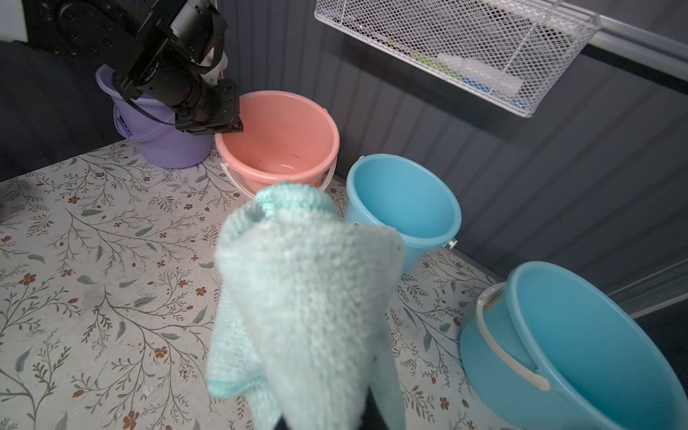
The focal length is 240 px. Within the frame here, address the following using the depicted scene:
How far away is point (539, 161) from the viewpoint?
0.470m

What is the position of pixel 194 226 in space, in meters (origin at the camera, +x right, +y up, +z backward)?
(-0.298, -0.030, -0.516)

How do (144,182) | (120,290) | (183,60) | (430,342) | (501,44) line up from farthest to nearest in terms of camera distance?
1. (144,182)
2. (430,342)
3. (120,290)
4. (501,44)
5. (183,60)

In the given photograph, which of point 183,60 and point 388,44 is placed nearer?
point 183,60

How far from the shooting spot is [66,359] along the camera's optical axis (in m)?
0.337

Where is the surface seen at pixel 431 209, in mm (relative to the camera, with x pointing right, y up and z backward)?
(204, 3, -503)

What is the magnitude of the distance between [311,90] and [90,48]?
50.5 centimetres

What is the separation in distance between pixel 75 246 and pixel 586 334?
2.943 feet

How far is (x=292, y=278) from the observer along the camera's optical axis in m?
0.054

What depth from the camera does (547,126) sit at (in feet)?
1.434

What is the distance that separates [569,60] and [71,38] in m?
0.559

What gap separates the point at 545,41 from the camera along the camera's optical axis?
325 mm

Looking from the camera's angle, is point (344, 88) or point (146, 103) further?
point (344, 88)

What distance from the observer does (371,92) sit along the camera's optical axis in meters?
0.579

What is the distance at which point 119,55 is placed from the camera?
23.1 centimetres

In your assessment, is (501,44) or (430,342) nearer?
(501,44)

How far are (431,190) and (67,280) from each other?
2.197 ft

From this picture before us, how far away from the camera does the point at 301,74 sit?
65.6 cm

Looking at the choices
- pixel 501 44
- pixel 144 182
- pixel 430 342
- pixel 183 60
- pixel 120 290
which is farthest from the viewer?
pixel 144 182

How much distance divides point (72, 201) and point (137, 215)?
0.413 ft

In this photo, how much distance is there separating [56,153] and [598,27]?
1021 millimetres

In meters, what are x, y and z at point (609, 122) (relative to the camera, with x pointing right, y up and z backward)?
(0.452, 0.135, -0.393)

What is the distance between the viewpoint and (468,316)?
0.527 metres
